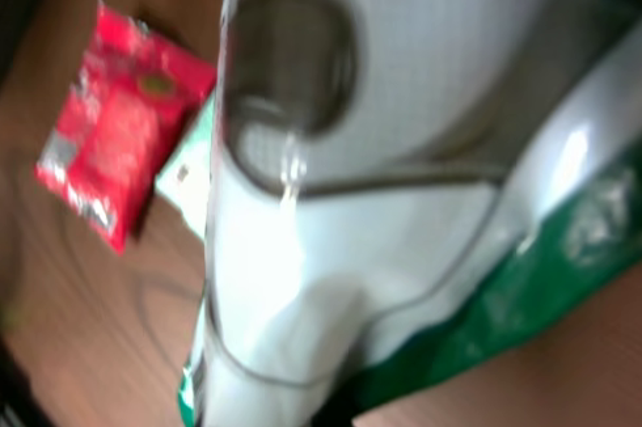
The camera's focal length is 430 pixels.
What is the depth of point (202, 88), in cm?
32.2
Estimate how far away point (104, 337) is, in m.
0.36
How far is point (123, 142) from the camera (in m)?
0.32
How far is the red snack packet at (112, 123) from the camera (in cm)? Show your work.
Actual span ~ 14.8 cm
Edge pixels: (69, 202), (161, 37)
Span in pixels = sqrt((161 - 69)**2 + (202 - 37)**2) = 189 px
Depth = focal length * actual span / span in pixels = 430 * 14.8 / 189 = 33.7 cm
